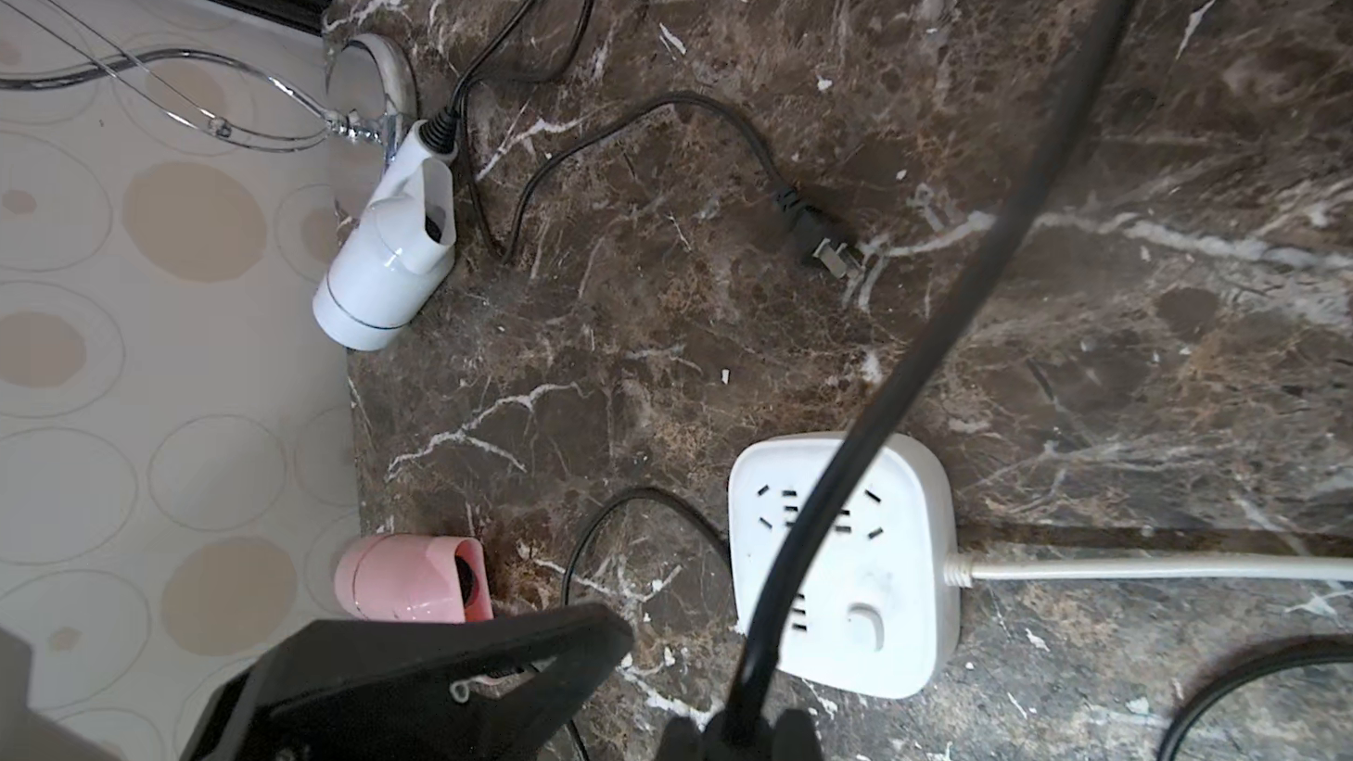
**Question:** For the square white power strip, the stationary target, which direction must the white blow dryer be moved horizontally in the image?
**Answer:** right

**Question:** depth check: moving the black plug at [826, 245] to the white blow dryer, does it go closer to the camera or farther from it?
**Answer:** farther

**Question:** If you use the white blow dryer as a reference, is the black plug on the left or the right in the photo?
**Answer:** right

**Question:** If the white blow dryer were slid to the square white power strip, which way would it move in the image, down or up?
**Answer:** down

